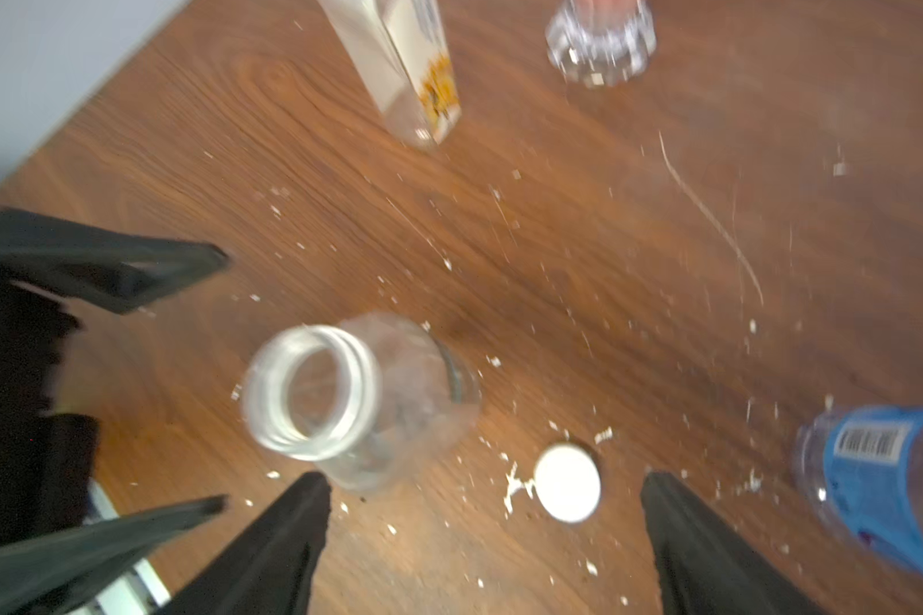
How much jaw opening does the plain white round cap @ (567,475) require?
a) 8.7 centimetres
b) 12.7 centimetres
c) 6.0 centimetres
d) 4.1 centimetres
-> d) 4.1 centimetres
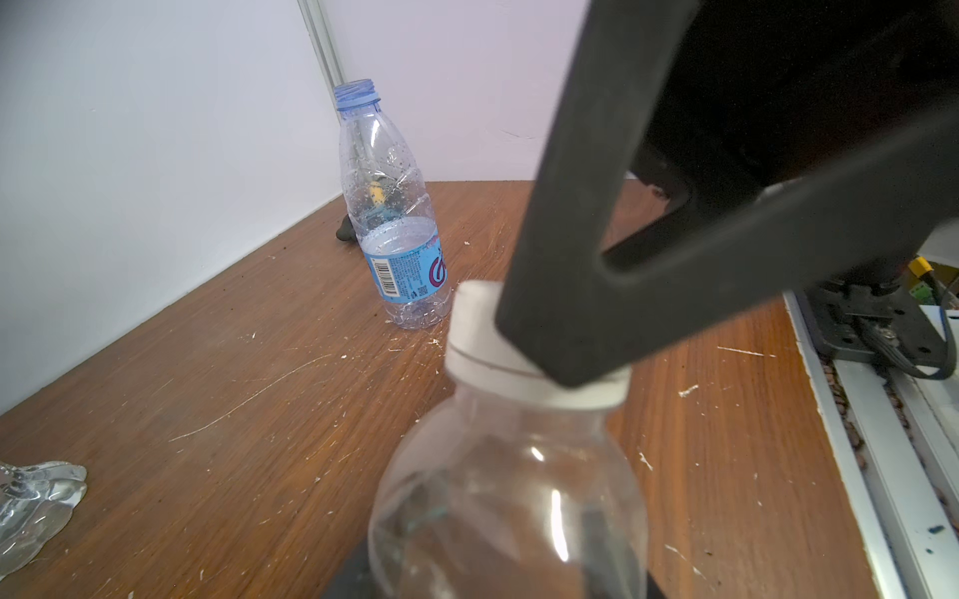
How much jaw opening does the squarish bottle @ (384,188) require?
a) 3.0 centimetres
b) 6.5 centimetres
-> b) 6.5 centimetres
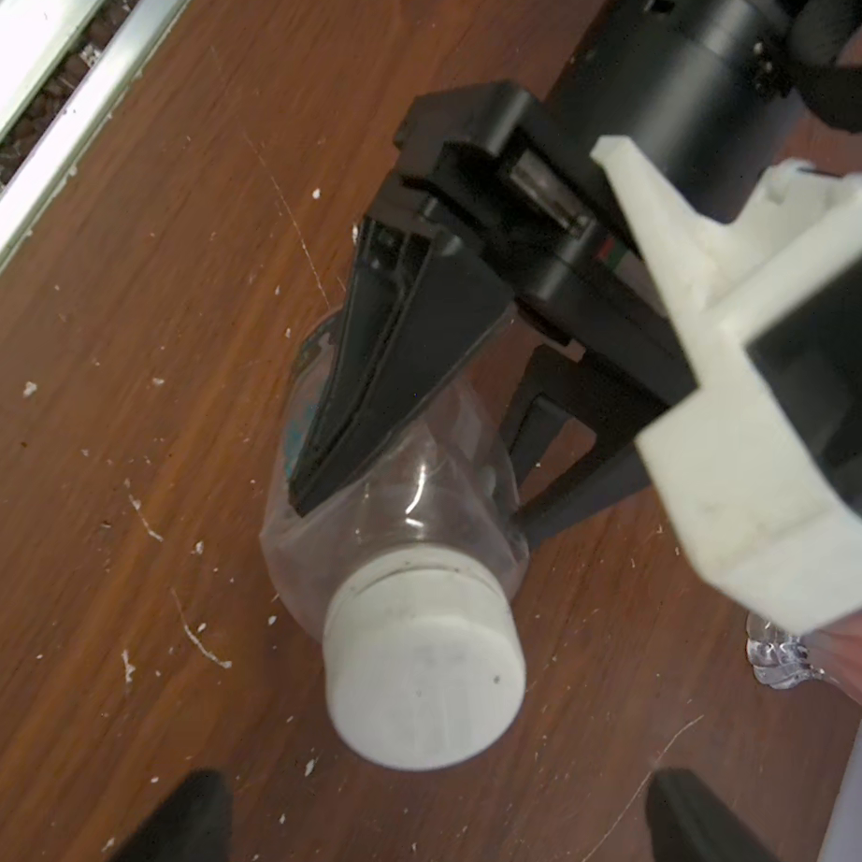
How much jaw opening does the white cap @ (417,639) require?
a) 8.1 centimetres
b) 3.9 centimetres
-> b) 3.9 centimetres
